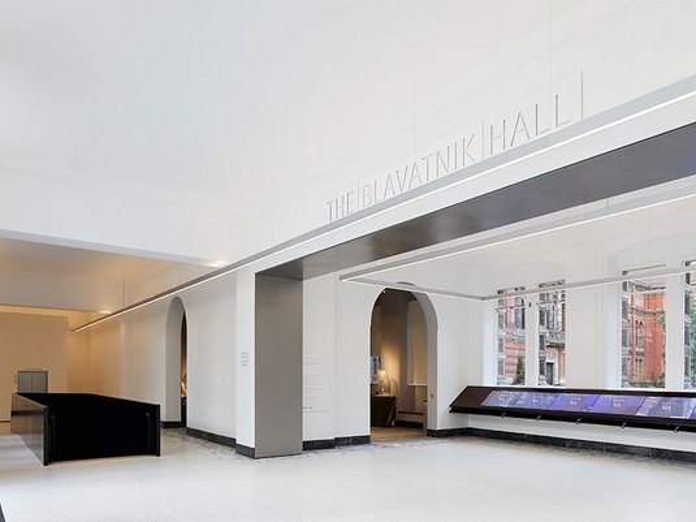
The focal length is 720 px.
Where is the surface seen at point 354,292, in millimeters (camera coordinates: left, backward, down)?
(-112, -11676, 503)

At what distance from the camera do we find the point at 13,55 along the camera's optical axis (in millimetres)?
5545

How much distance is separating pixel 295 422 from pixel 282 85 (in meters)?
5.61

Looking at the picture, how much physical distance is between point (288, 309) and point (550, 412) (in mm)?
4273

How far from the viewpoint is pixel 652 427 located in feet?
30.6

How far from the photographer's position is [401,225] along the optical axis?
662cm

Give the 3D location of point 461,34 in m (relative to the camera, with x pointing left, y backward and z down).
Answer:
(-0.77, -4.89, -1.54)

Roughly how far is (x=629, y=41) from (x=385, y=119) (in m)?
2.74

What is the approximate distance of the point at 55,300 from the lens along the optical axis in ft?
56.6

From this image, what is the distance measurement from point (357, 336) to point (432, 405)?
2125mm

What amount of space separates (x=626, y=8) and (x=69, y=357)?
75.4 feet

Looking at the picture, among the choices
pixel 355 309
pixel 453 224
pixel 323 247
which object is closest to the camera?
pixel 453 224

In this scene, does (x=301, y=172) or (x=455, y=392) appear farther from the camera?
(x=455, y=392)

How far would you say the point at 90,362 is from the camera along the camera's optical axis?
2290 cm

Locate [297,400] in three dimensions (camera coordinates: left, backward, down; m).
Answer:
(0.70, -10.22, 1.95)

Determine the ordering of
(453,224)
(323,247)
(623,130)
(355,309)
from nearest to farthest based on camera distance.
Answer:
(623,130) < (453,224) < (323,247) < (355,309)

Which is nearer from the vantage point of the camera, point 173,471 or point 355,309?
point 173,471

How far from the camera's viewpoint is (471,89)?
560 centimetres

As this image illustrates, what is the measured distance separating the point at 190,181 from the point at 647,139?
20.3 feet

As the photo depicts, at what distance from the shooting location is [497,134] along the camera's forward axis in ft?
17.2

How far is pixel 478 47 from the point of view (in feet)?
16.6

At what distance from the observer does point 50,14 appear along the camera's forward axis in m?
4.92
